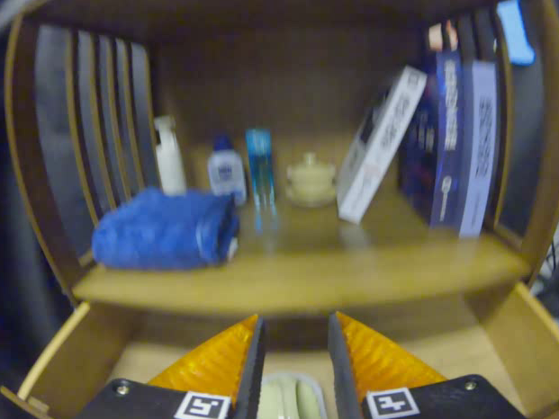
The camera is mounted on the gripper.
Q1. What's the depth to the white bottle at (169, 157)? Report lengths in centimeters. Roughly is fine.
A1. Approximately 46 cm.

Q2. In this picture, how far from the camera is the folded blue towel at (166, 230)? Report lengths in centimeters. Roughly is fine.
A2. 30 cm from the camera.

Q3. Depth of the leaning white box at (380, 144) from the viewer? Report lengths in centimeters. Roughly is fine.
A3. The camera is 36 cm from the leaning white box at (380, 144).

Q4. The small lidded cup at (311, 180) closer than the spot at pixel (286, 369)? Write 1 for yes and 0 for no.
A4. 0

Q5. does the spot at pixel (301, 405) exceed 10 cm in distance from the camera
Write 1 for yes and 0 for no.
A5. 1

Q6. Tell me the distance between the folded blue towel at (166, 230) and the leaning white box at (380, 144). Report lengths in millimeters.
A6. Estimated: 291 mm.

